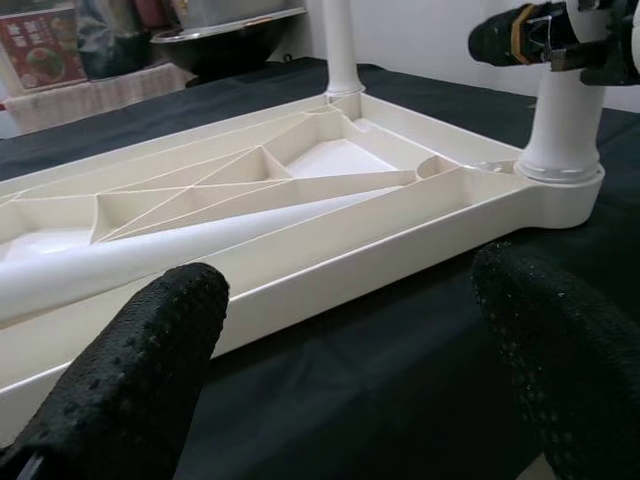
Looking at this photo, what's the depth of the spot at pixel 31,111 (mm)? Close to 1118 mm.
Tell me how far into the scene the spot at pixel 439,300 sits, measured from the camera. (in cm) Its depth is about 24.6 cm.
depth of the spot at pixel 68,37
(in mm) About 1091 mm from the camera.
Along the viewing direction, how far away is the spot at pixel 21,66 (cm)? 108.6 cm, roughly.
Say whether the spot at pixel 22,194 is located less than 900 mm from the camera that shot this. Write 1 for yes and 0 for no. 1
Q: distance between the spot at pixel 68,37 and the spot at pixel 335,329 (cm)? I get 125.1 cm.
